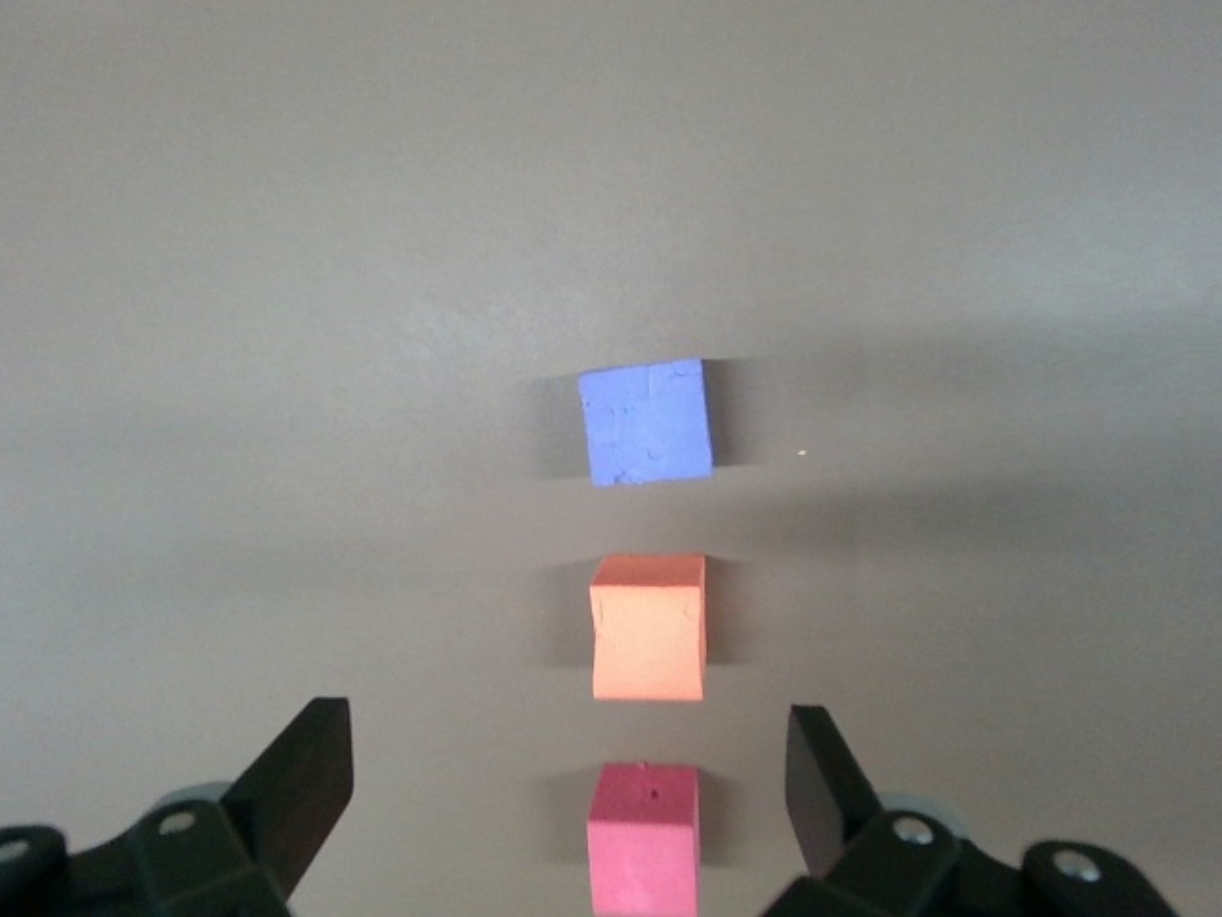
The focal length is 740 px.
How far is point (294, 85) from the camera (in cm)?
42.5
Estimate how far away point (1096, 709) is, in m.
0.42
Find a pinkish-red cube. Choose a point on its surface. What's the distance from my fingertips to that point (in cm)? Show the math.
Where the fingertips would meet: at (570, 746), depth ≈ 16.4 cm
Pinkish-red cube: at (644, 841), depth ≈ 41.0 cm
Ahead = object depth - fingertip depth = 41.0 - 16.4 = 24.6 cm
Right of the fingertips ≈ 2.6 cm
Down from the fingertips ≈ 14.6 cm
Distance = √(ahead² + right² + down²) = √(24.6² + 2.6² + 14.6²) = 28.7 cm
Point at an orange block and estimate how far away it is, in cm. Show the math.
Pixel: (650, 627)
Edges: (648, 554), (648, 700)
Span in the image = 700 - 554 = 146 px
True span ≈ 8.1 cm
Depth = focal length × true span / span in the image = 740 × 8.1 / 146 = 41.1 cm
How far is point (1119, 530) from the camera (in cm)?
40.6
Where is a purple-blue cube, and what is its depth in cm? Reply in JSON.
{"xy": [648, 423], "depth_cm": 37.0}
